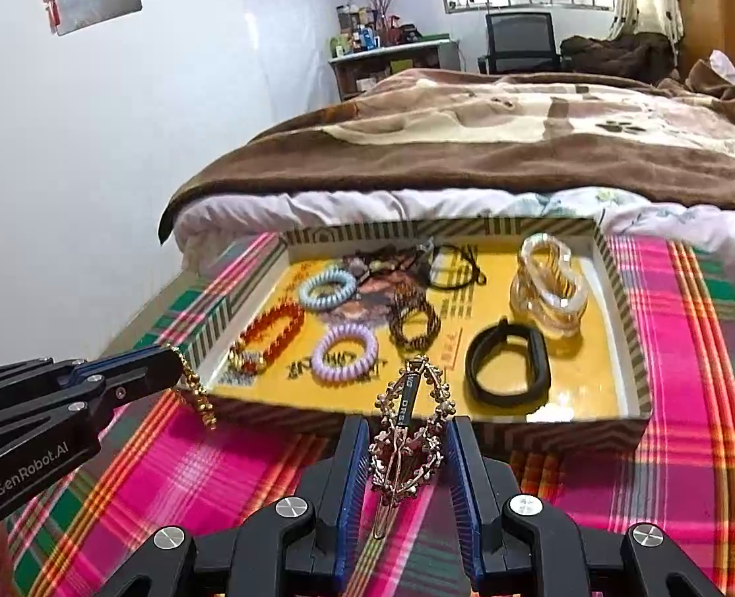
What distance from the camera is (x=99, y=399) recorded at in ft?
0.43

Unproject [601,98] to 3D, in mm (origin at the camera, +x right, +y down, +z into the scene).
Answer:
(823, -748, 1167)

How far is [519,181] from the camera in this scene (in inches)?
24.21

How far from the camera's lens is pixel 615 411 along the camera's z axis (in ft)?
0.69

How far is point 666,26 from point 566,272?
2.61 meters

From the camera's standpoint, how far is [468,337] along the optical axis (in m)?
0.29

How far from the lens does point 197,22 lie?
138.1 centimetres

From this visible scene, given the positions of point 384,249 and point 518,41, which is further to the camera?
point 518,41

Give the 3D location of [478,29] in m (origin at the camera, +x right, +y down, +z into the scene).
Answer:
(0.682, -1.810, 2.201)

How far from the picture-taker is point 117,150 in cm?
120.4

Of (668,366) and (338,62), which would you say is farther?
(338,62)

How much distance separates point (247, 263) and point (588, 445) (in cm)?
41.8

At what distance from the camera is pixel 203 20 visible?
1407 mm

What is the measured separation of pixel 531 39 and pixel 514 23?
0.15m

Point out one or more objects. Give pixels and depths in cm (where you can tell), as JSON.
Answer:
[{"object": "plaid cloth", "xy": [704, 478], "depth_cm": 15.3}, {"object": "ornate hair clip", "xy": [409, 442], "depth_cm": 12.0}, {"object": "gold chain", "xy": [198, 392]}, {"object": "tray", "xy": [624, 307], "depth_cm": 24.1}]

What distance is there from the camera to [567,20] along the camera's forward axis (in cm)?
190.1

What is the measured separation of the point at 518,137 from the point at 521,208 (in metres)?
0.35

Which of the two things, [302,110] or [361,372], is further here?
[302,110]
